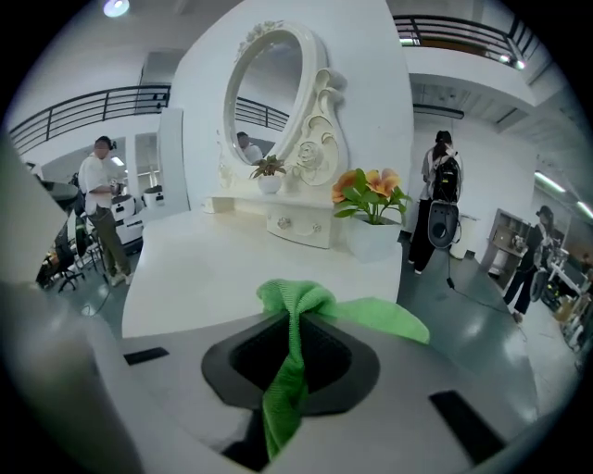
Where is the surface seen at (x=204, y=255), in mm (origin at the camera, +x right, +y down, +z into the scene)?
(-181, 29, 245)

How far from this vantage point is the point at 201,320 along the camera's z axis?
122mm

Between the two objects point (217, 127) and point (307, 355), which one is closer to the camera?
point (307, 355)

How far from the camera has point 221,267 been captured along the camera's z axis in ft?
0.695

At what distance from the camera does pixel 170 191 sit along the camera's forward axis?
4.151 ft

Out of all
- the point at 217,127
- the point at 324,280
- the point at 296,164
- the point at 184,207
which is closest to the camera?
the point at 324,280

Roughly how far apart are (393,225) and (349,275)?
0.323ft

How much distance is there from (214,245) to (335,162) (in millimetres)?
334

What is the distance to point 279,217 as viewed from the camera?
0.956ft

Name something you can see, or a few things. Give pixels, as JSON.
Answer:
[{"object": "mirror", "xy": [268, 88]}]

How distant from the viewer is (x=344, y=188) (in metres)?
0.196

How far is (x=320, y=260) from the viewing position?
22.8cm

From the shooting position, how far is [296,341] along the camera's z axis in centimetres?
9.3

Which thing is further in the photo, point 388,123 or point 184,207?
point 184,207

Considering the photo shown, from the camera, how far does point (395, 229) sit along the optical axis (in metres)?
0.186

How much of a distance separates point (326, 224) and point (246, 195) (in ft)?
0.785

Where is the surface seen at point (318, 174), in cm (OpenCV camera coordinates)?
(5.5, -16.6, 33.0)

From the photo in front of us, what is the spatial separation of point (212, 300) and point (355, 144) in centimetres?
39.8
